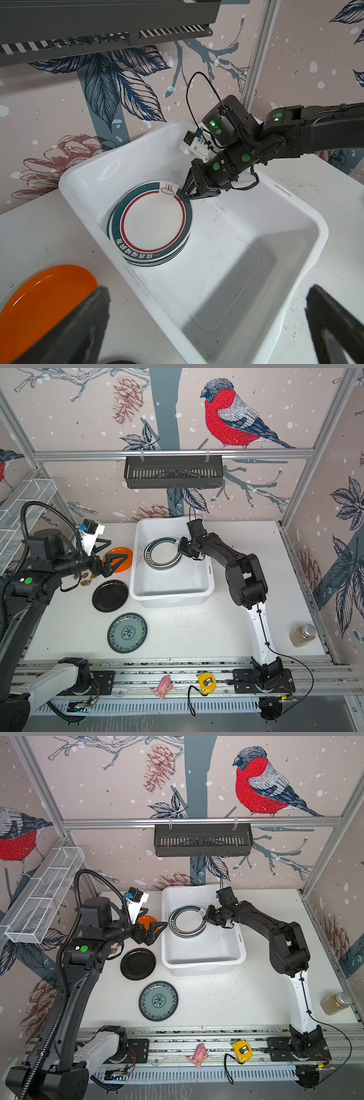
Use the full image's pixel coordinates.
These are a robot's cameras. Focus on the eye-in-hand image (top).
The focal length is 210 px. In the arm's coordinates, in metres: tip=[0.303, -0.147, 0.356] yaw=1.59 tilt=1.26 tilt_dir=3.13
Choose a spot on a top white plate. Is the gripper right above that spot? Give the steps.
Top white plate: pixel (151, 217)
Going straight down, the gripper lands at: (187, 357)
Offset right in the image ≈ -0.093 m
Offset up in the image ≈ 0.253 m
Image right, in the arm's axes = (cos(yaw), sin(yaw)) = (cos(1.59), sin(1.59)) = (-0.019, 1.000)
Image up, in the arm's axes = (-sin(yaw), cos(yaw)) = (-1.000, -0.019)
Move = offset right * image right + offset up * image up = -0.093 * (-0.019, 1.000) + 0.253 * (-1.000, -0.019) = (-0.251, -0.098) m
New position = tip + move = (0.303, -0.147) + (-0.251, -0.098) = (0.052, -0.245) m
Length of the move = sqrt((-0.251)^2 + (-0.098)^2) = 0.269 m
Lined up (within 0.02 m)? 0.269 >= 0.02, so no
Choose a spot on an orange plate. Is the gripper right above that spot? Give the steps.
Orange plate: pixel (43, 308)
Going straight down, the gripper lands at: (187, 357)
Offset right in the image ≈ -0.249 m
Offset up in the image ≈ 0.075 m
Image right, in the arm's axes = (cos(yaw), sin(yaw)) = (cos(1.59), sin(1.59)) = (-0.019, 1.000)
Image up, in the arm's axes = (-sin(yaw), cos(yaw)) = (-1.000, -0.019)
Move = offset right * image right + offset up * image up = -0.249 * (-0.019, 1.000) + 0.075 * (-1.000, -0.019) = (-0.070, -0.250) m
New position = tip + move = (0.303, -0.147) + (-0.070, -0.250) = (0.233, -0.397) m
Length of the move = sqrt((-0.070)^2 + (-0.250)^2) = 0.260 m
Lined up (within 0.02 m)? 0.260 >= 0.02, so no
